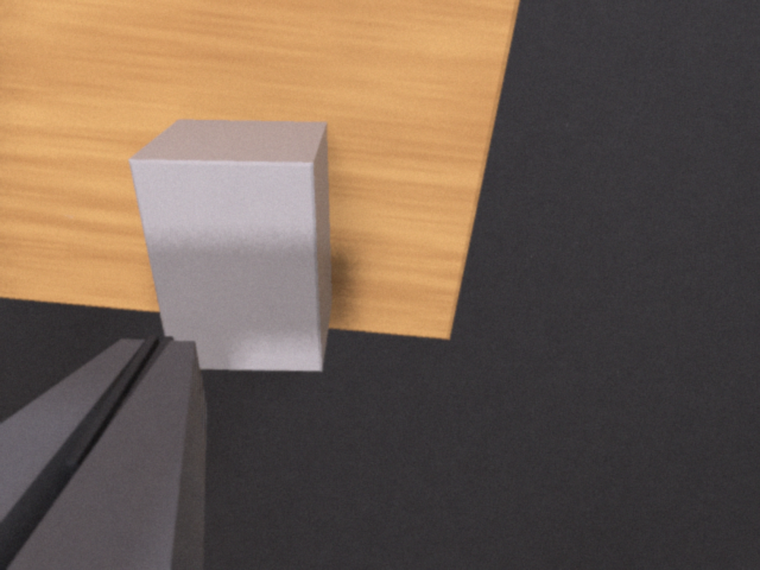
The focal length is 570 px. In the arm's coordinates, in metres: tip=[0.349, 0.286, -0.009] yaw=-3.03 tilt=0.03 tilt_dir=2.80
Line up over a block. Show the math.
Block: pixel (240, 239)
Going straight down, the gripper lands at: (254, 203)
Gap right in the picture ≈ -0.005 m
Gap up in the picture ≈ -0.012 m
Picture right, in the arm's axes = (cos(yaw), sin(yaw)) = (cos(-3.03), sin(-3.03)) = (-0.994, -0.111)
Picture up, in the arm's axes = (-sin(yaw), cos(yaw)) = (0.111, -0.994)
Move = gap right · picture right + gap up · picture up = -0.005 · (-0.994, -0.111) + (-0.012) · (0.111, -0.994) = (0.004, 0.012) m
Target = tip + move = (0.349, 0.286) + (0.004, 0.012) = (0.353, 0.298) m
Distance to move = √(0.004² + 0.012²) = 0.013 m
Lined up to begin with (within 0.02 m)? 0.013 < 0.02, so yes
